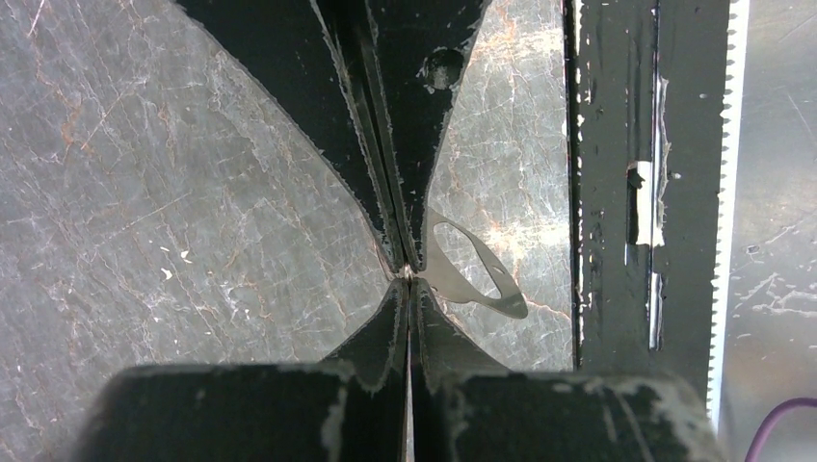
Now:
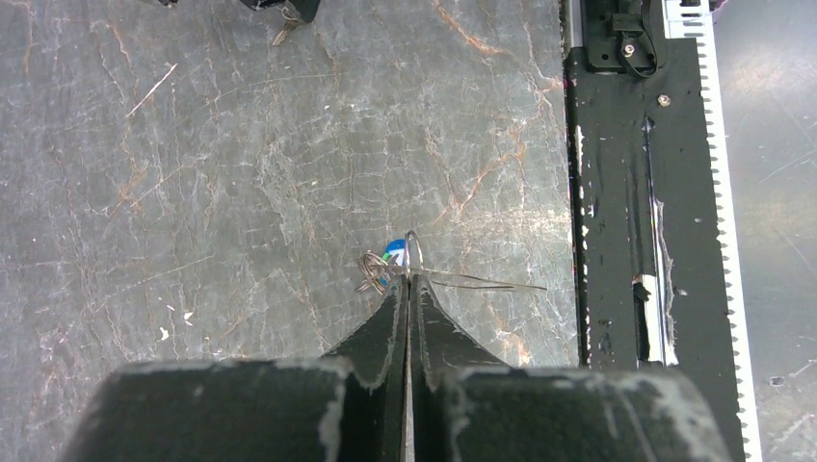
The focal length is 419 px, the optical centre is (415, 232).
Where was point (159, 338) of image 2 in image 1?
[163, 278]
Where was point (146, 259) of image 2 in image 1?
[122, 204]
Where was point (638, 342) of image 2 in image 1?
[627, 227]
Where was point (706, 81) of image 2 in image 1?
out of view
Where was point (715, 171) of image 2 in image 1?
[731, 33]
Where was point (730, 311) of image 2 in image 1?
[721, 189]
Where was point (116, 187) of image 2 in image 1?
[55, 128]
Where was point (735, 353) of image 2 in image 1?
[719, 228]
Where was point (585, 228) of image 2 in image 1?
[580, 117]
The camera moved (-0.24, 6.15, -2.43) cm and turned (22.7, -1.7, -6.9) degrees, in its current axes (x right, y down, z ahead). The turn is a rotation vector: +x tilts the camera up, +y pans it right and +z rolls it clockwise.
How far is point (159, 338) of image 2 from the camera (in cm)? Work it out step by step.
Same point in image 1: (163, 278)
Lens distortion: small
Corrected for the turn = (163, 278) rotated by (-22.7, 1.7, 6.9) degrees = (137, 425)
Parallax in y = 425 - 338 = 87 px
Pixels from centre = 425 - 232 = 193 px
Depth = (focal length * move down - pixels from centre * move ahead) / parallax = (419 * 6.15 - 193 * (-2.43)) / 87 = (2576.85 - (-468.99)) / 87 = 3045.84 / 87 = 35.0 cm
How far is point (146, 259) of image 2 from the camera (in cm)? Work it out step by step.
Same point in image 1: (122, 204)
Lens distortion: small
Corrected for the turn = (122, 204) rotated by (-22.7, 1.7, 6.9) degrees = (125, 337)
Parallax in y = 337 - 259 = 78 px
Pixels from centre = 337 - 232 = 105 px
Depth = (focal length * move down - pixels from centre * move ahead) / parallax = (419 * 6.15 - 105 * (-2.43)) / 78 = (2576.85 - (-255.15)) / 78 = 2832 / 78 = 36.3 cm
